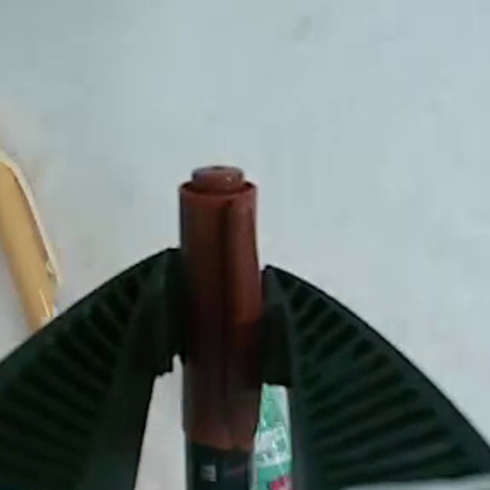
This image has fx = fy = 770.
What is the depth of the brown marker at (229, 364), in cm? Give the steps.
Real size ≈ 1.3 cm
Endpoints: (184, 365), (260, 364)
Size in the image = √((260 - 184)² + (365 - 364)²) = 76 px
Depth = focal length · real size / size in the image = 770 · 1.3 / 76 = 13.2 cm
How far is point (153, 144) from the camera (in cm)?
26.2
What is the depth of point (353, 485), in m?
0.084
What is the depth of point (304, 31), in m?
0.274
